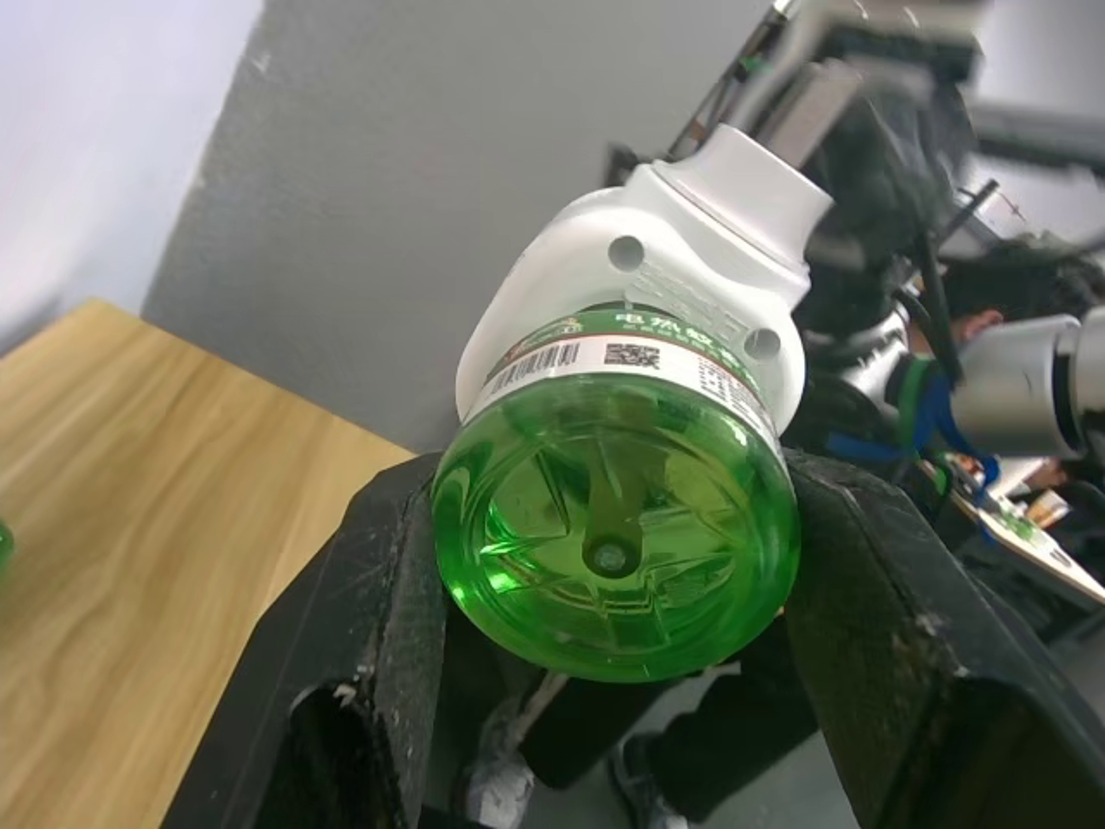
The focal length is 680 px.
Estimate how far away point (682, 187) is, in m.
0.117
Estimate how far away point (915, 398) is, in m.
0.306
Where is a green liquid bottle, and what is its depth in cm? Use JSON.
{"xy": [615, 513], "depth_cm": 8.5}
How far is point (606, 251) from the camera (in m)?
0.108
